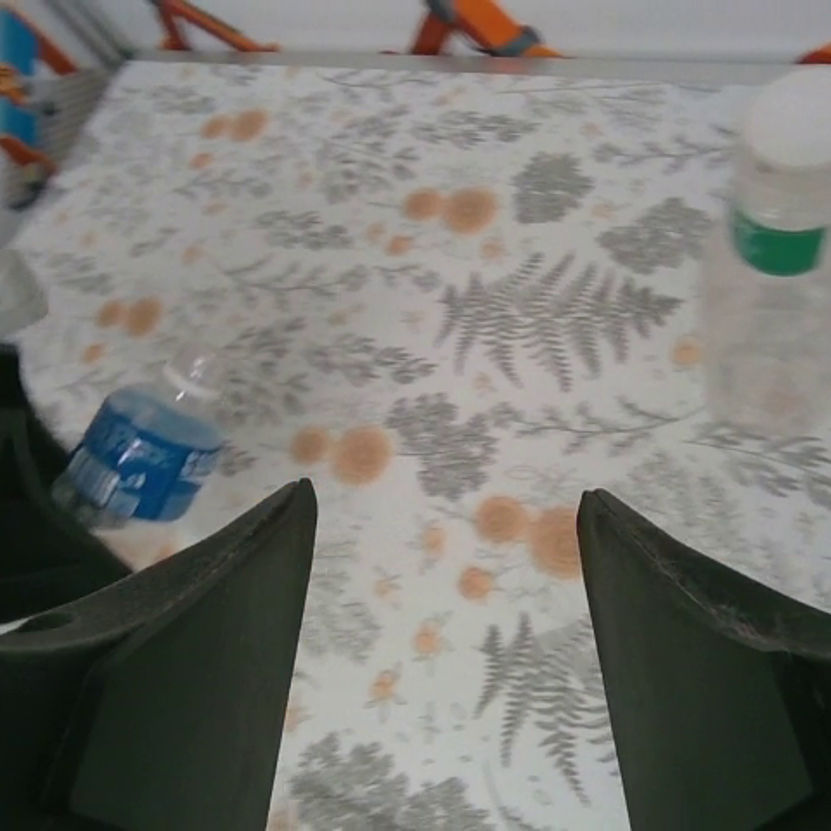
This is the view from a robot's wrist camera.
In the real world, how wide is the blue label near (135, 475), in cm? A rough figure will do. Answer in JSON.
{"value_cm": 6}
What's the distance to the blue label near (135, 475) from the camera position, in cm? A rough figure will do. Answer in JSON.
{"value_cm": 33}
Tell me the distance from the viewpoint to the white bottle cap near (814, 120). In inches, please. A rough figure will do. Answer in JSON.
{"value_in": 8}
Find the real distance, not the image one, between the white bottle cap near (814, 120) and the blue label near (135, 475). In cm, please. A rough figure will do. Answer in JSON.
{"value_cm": 32}
